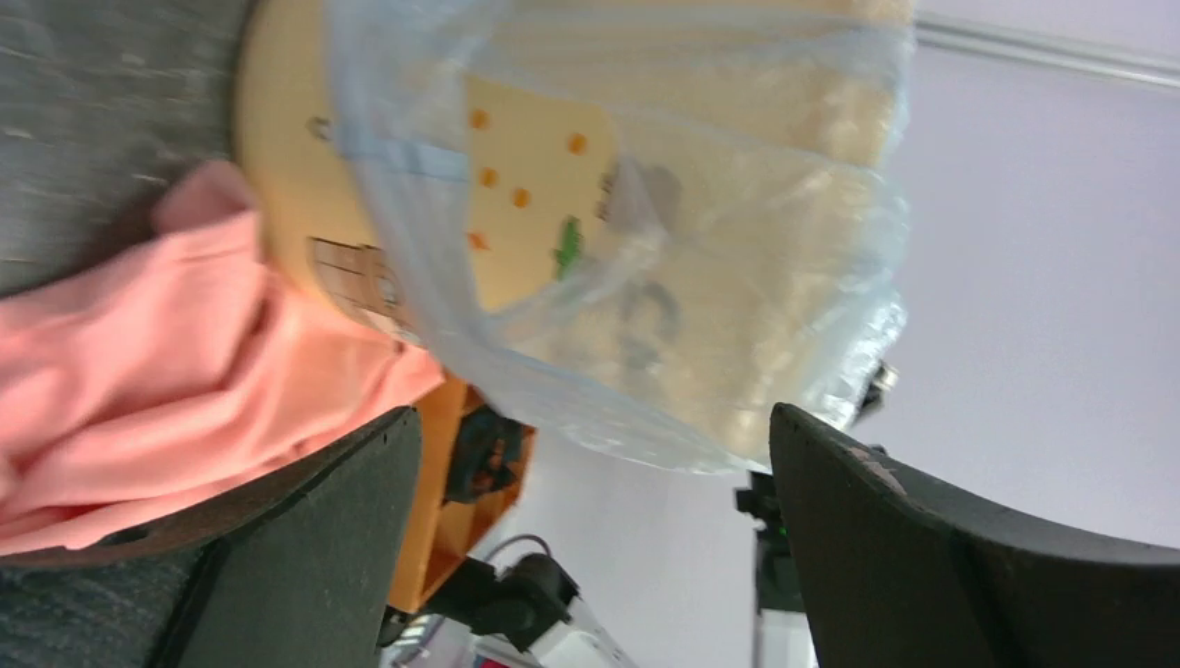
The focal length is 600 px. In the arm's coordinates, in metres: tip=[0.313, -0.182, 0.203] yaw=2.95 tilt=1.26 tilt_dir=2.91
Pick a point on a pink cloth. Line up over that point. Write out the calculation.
Pink cloth: pixel (185, 376)
Spot straight below the gripper: (1, 247)
Error right in the picture ≈ 0.002 m
Error up in the picture ≈ -0.064 m
Picture right, in the arm's axes = (cos(yaw), sin(yaw)) = (cos(2.95), sin(2.95)) = (-0.982, 0.190)
Picture up, in the arm's axes = (-sin(yaw), cos(yaw)) = (-0.190, -0.982)
Move = error right × picture right + error up × picture up = 0.002 × (-0.982, 0.190) + (-0.064) × (-0.190, -0.982) = (0.010, 0.063) m
Target = tip + move = (0.313, -0.182) + (0.010, 0.063) = (0.323, -0.119) m
Distance to move = √(0.010² + 0.063²) = 0.064 m
Lined up to begin with (within 0.02 m)? 0.064 ≥ 0.02, so no
